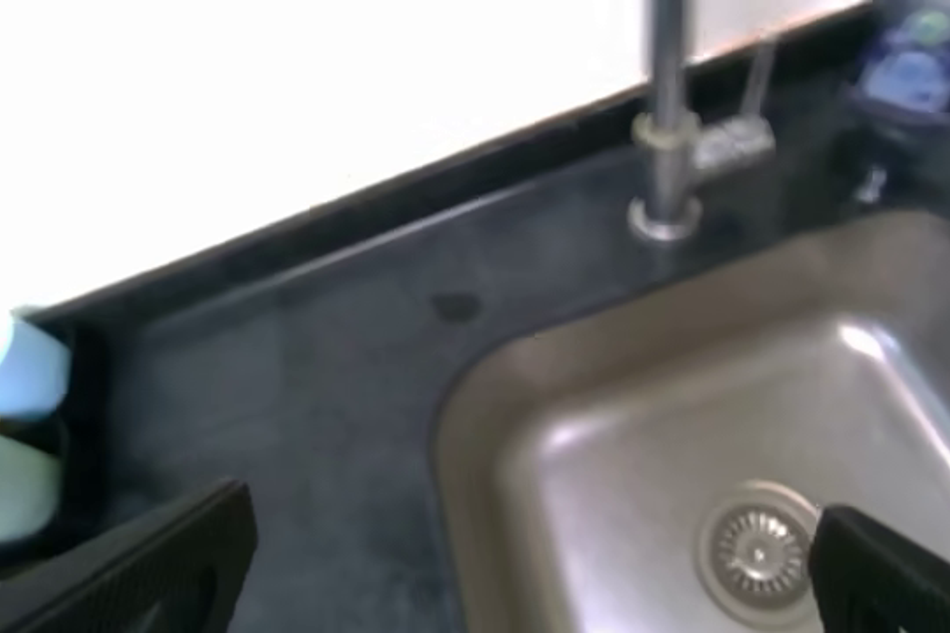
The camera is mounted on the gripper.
Prompt: What's the distance from the claw tips to the faucet? (in mm)
Response: 319mm

